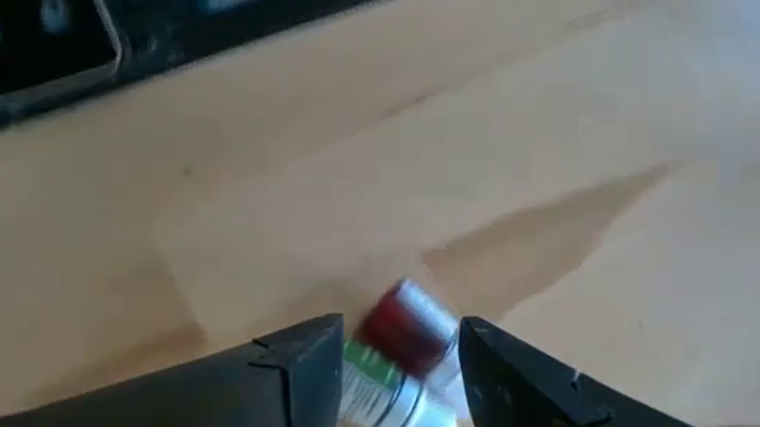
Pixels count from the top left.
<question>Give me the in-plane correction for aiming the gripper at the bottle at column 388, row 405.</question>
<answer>Left 4 mm and down 23 mm.</answer>
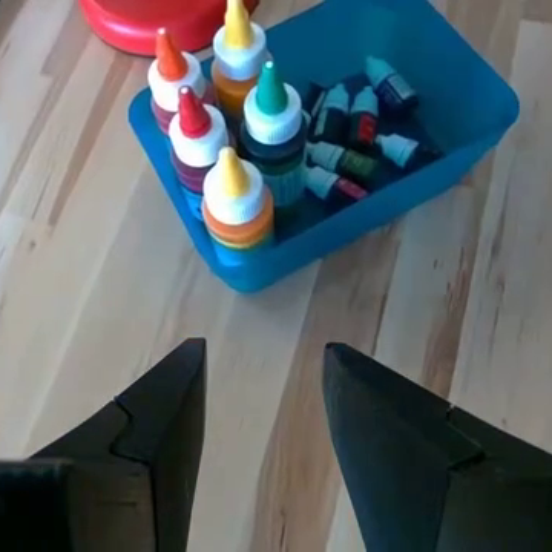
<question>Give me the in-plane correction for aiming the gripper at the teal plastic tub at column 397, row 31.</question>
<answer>Right 97 mm and up 97 mm.</answer>
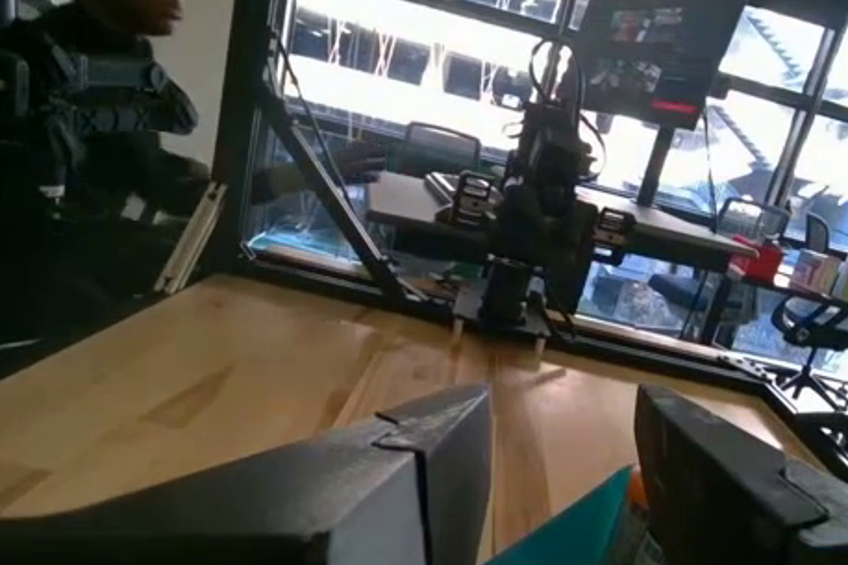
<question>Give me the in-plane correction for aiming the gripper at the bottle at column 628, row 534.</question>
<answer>Right 58 mm and down 203 mm.</answer>
